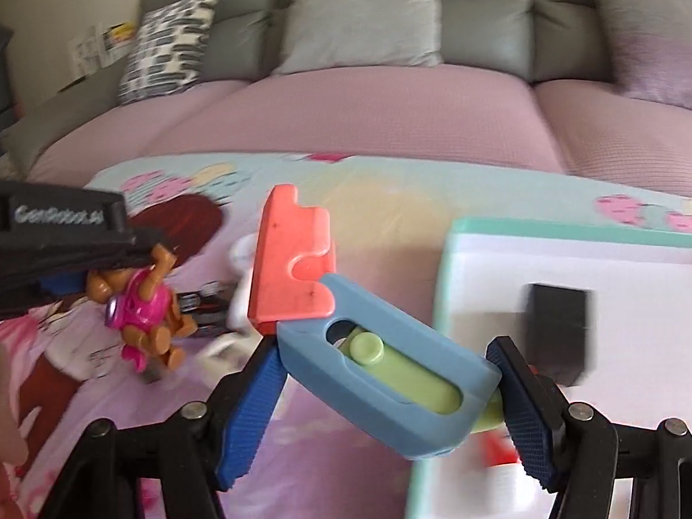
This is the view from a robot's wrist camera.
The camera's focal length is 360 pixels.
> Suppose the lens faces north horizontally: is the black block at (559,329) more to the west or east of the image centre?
east
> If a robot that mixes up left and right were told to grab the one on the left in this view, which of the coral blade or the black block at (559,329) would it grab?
the black block
